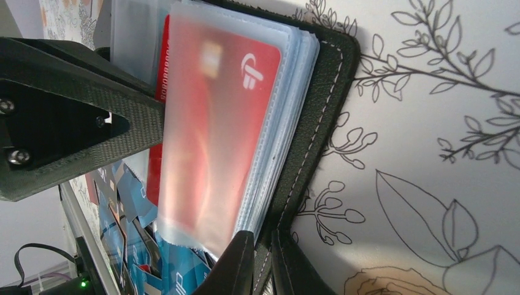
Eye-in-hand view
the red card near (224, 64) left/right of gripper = left
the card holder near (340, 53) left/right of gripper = right
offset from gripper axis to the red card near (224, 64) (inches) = left: 0.6 / up: 2.3
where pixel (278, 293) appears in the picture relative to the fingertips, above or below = below
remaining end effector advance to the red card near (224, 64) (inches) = 0.8
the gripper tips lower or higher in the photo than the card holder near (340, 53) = lower
